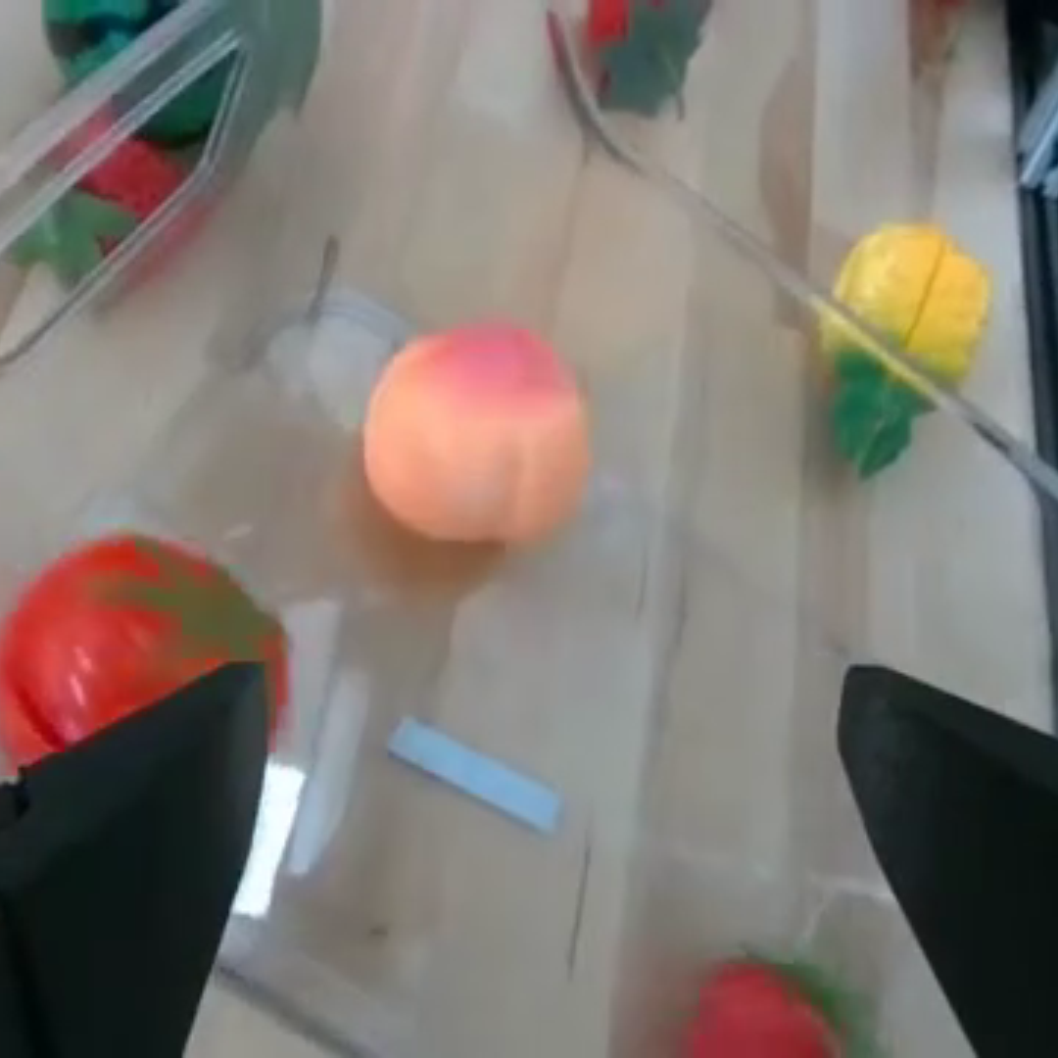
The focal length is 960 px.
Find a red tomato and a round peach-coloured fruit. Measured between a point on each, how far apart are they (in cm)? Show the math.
Red tomato: pixel (127, 639), depth: about 16.7 cm
Round peach-coloured fruit: pixel (477, 433), depth: about 20.6 cm
Offset across the image: about 7.4 cm
Depth offset = 20.6 - 16.7 = 3.9 cm
Total distance = sqrt(offset across the image^2 + depth offset^2) = sqrt(7.4^2 + 3.9^2) = 8.4 cm
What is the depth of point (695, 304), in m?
0.302
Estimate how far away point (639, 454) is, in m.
0.275
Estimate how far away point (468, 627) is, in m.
0.240
